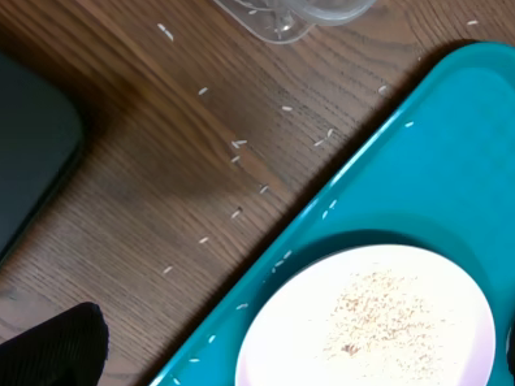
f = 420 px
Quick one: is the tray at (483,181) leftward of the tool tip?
Nope
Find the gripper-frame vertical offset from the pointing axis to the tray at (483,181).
6.0 cm down
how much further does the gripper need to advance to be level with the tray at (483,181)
19.5 cm
